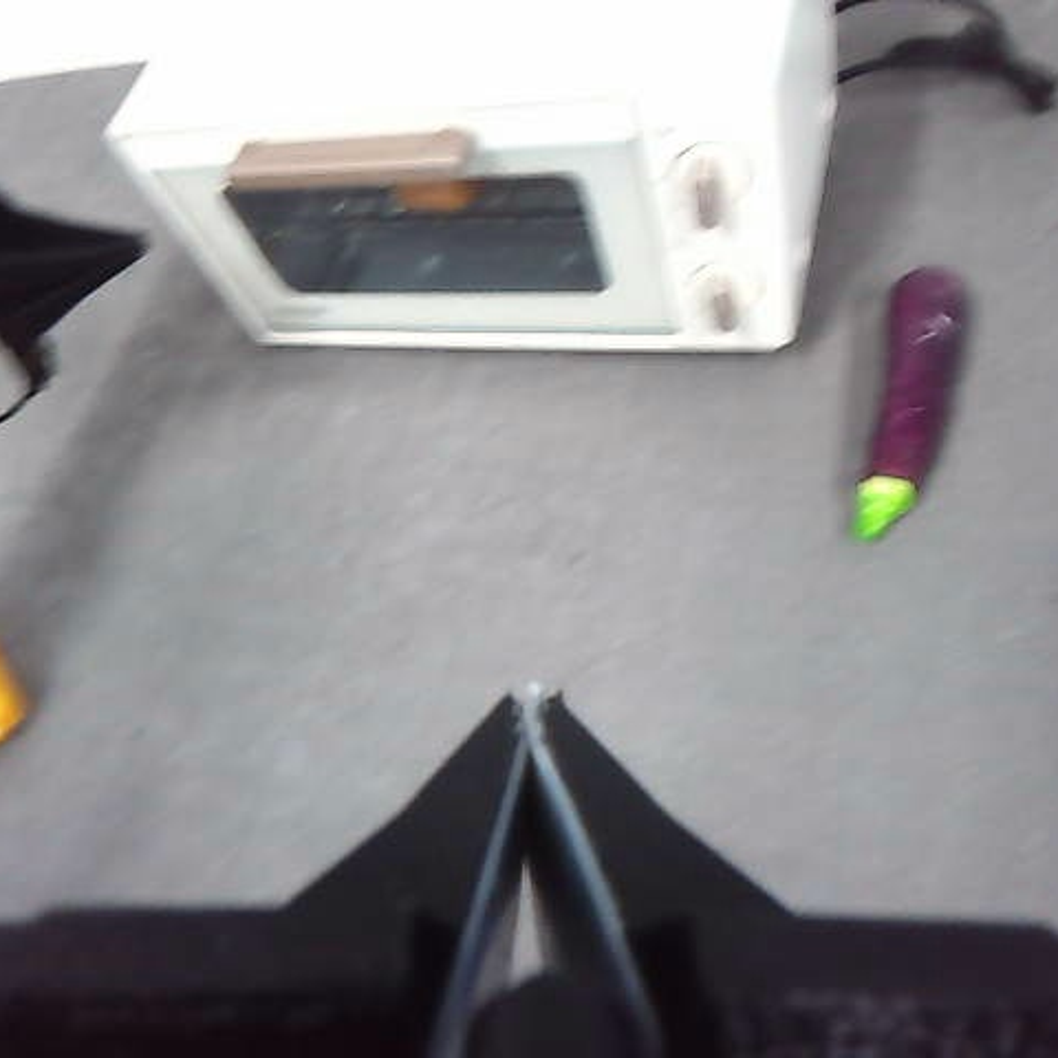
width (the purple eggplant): 3 cm
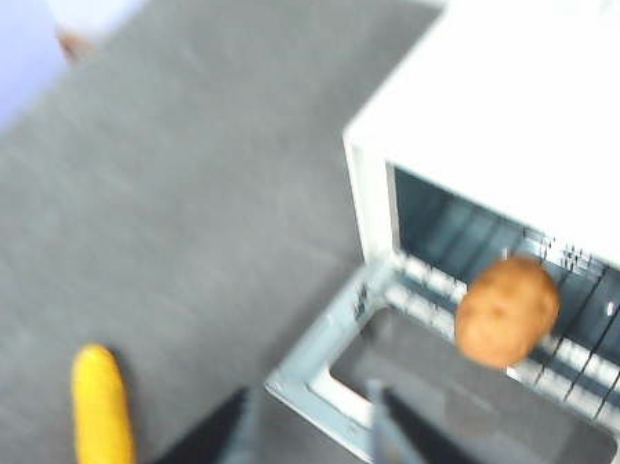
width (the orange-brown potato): 8 cm
